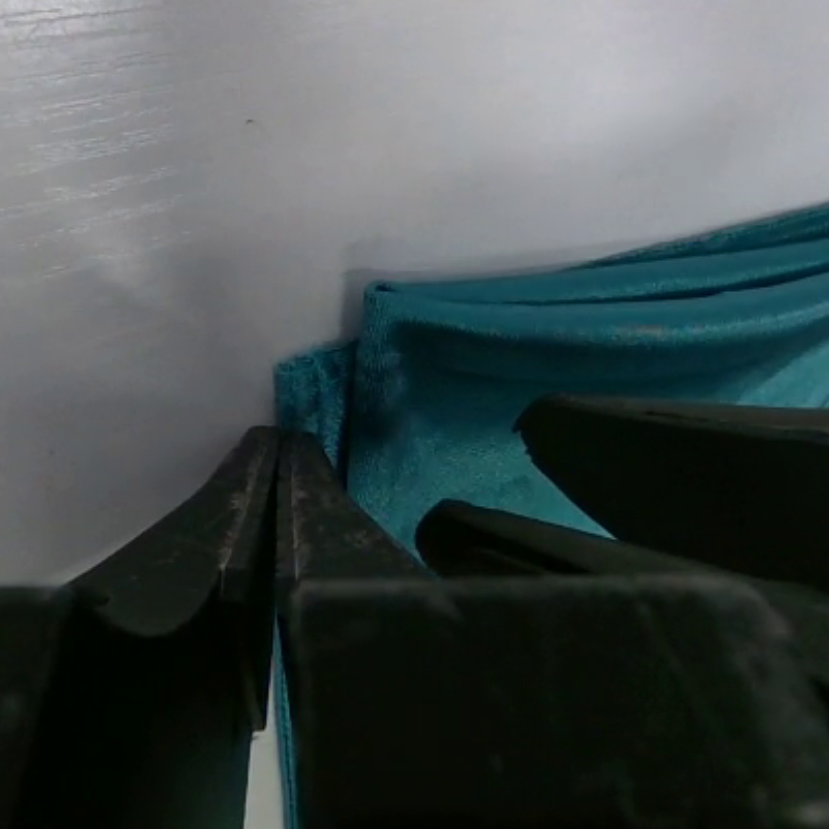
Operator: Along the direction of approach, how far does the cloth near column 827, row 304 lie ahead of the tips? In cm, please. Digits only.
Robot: 5.2
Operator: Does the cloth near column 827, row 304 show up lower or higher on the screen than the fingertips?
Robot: higher
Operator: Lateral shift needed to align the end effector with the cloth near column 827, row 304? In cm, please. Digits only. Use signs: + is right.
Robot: 13.4
